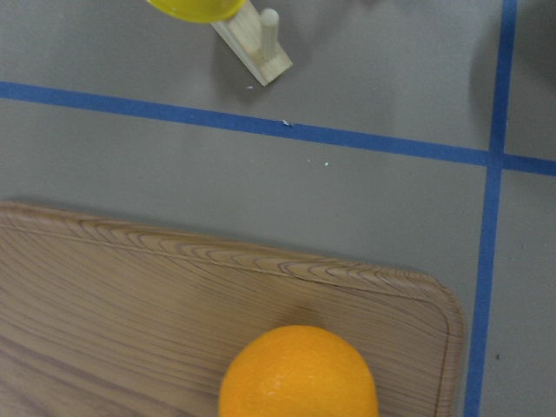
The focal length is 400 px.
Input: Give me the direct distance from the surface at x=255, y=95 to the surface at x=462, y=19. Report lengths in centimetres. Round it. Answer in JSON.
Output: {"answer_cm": 14}
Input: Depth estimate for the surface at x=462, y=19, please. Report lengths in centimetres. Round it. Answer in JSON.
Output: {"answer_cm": 25}
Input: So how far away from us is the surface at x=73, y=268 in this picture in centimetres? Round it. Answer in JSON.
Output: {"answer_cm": 21}
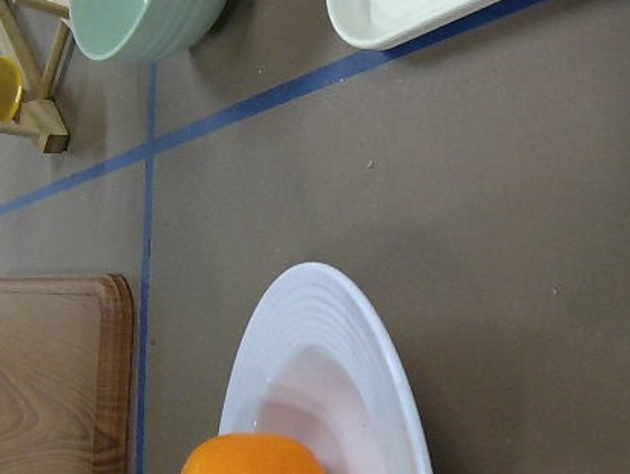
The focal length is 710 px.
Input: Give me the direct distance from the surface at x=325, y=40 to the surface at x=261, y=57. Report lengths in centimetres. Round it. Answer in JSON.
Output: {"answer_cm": 5}
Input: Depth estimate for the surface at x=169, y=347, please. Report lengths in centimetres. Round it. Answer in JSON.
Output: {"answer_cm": 42}
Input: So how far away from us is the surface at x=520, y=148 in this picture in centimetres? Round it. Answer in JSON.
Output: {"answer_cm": 24}
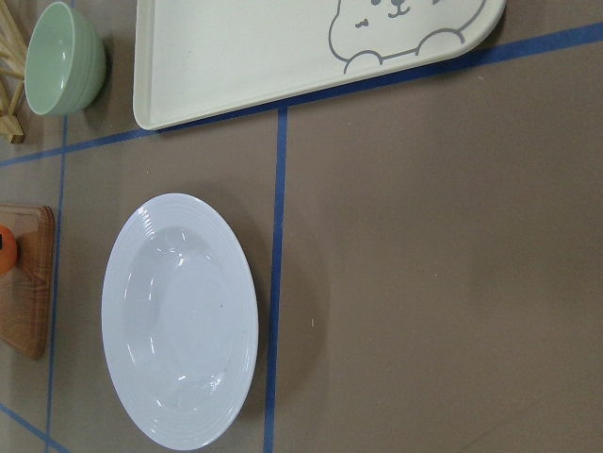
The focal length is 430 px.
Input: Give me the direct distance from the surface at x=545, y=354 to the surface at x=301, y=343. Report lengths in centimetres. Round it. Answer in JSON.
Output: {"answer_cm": 17}
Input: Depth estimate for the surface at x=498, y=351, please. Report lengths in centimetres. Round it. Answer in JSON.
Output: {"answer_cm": 25}
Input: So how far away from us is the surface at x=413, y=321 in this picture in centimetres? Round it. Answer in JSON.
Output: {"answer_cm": 28}
